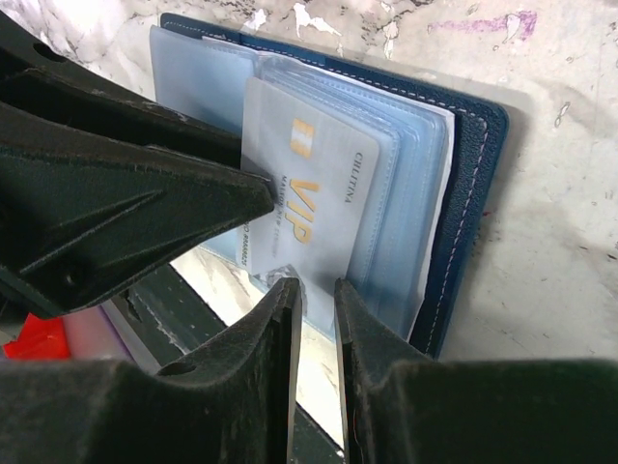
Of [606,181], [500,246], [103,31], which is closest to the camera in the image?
[606,181]

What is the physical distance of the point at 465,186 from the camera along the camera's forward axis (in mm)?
107

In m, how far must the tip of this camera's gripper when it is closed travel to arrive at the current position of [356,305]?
0.040

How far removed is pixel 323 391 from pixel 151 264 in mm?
103

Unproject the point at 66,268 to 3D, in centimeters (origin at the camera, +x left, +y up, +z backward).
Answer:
(8.0, -1.2, -14.2)

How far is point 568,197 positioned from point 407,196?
0.131 feet

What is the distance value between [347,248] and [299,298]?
2.4 cm

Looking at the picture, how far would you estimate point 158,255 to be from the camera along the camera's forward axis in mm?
148

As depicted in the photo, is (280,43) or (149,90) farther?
(149,90)

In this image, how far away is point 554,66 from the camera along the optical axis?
0.087m

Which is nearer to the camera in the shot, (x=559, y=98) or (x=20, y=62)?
(x=559, y=98)

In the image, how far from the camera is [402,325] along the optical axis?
0.134 m

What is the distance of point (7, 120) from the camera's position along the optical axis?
0.370 feet

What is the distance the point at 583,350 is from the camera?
0.102m

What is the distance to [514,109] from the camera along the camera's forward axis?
0.316 feet

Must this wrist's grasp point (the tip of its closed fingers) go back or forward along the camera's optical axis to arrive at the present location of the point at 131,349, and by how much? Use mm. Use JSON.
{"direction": "forward", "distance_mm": 268}

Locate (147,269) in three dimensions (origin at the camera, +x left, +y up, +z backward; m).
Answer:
(0.056, -0.013, -0.147)

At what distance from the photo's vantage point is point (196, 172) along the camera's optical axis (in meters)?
0.134

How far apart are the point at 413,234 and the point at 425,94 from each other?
38 mm

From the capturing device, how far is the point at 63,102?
0.136m

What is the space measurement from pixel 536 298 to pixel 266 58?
110 millimetres

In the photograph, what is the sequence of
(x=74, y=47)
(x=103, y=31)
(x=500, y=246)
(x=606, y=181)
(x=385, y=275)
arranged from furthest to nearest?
(x=74, y=47) → (x=103, y=31) → (x=385, y=275) → (x=500, y=246) → (x=606, y=181)

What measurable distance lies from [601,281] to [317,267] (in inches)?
3.46

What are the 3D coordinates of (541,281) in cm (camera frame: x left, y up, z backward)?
(-6.0, -1.3, -10.5)

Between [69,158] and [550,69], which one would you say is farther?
[69,158]

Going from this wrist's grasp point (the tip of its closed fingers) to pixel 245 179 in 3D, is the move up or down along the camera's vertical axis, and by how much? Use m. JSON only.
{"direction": "up", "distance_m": 0.037}

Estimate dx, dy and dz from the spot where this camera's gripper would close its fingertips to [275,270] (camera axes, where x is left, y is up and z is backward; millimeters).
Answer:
(16, 4, -20)
